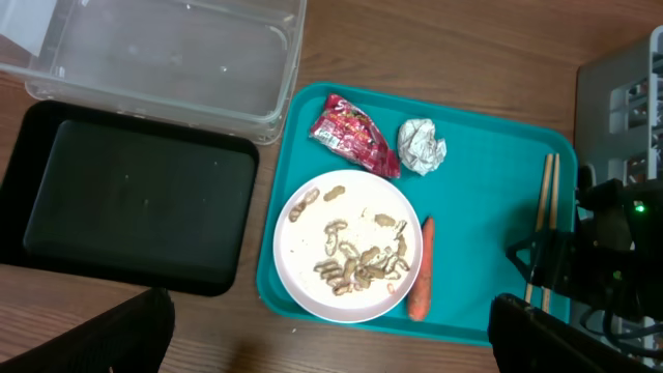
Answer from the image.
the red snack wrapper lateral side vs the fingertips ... right
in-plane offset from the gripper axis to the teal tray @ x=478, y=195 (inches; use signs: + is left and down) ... [-7.9, 5.6]
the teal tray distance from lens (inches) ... 18.3
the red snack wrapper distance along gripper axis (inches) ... 14.0
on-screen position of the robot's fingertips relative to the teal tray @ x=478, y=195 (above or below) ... below
